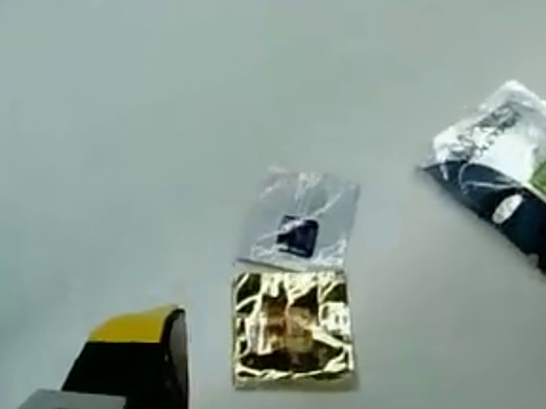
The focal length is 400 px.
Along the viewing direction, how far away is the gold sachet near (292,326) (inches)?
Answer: 8.1 in
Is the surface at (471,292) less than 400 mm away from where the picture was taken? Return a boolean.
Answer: True
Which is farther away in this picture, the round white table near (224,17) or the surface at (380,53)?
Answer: The round white table near (224,17)
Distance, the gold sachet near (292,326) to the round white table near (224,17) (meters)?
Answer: 0.296 m
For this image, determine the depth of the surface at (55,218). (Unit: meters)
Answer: 0.276 m
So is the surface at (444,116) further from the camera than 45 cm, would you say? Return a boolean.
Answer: False
